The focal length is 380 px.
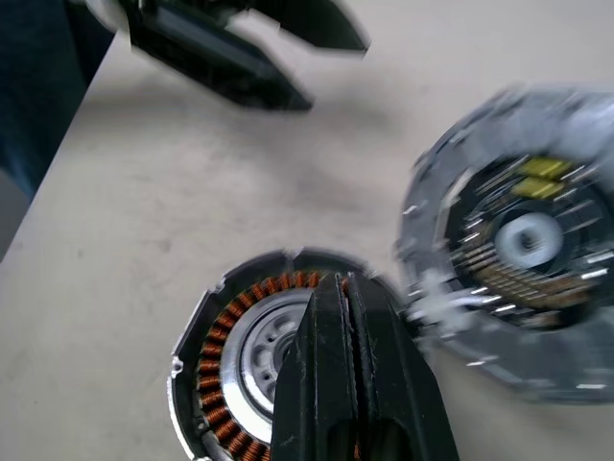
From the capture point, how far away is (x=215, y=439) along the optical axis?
0.124 m

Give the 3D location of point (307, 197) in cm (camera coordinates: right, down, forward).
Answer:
(0.2, -1.7, 21.0)

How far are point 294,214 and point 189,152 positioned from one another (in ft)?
0.283

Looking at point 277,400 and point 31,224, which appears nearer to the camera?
point 277,400

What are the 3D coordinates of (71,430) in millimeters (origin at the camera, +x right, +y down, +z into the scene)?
(-88, 77, 141)

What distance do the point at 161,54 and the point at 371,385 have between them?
0.494 ft

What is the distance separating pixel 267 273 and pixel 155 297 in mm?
58

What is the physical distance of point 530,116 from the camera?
10.3 centimetres

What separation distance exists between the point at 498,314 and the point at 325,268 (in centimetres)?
6.6

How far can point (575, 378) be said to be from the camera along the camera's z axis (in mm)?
94

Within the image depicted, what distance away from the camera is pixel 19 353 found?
160mm

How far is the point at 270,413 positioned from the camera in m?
0.129

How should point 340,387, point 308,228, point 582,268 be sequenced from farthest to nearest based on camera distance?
point 308,228, point 582,268, point 340,387

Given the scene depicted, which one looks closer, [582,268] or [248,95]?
[582,268]

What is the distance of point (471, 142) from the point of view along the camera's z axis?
115 millimetres

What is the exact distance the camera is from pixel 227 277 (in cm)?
15.4

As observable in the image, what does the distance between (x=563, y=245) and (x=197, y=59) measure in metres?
0.140

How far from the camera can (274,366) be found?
13.9 centimetres

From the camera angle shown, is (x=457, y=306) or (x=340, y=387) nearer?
(x=340, y=387)

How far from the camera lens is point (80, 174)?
0.758ft

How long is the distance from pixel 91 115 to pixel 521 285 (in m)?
0.285

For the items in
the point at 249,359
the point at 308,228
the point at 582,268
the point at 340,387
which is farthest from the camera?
the point at 308,228

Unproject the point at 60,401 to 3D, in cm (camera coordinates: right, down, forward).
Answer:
(-9.6, 7.0, 14.7)
